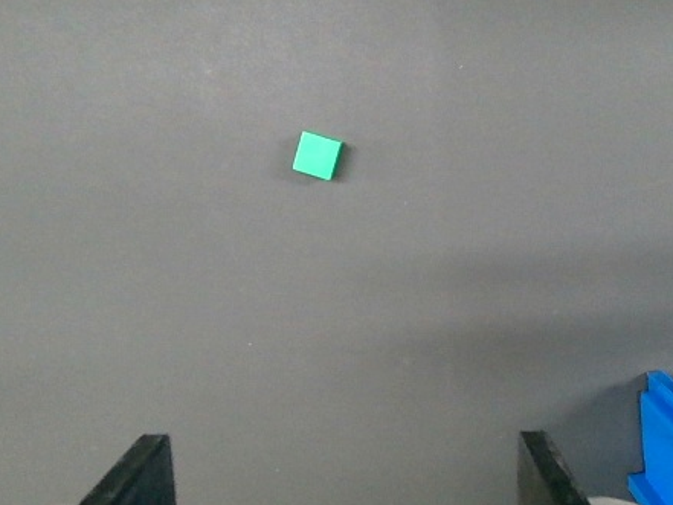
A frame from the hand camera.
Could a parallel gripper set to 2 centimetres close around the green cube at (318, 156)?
No.
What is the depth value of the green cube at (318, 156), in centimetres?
Roughly 52.9 centimetres.
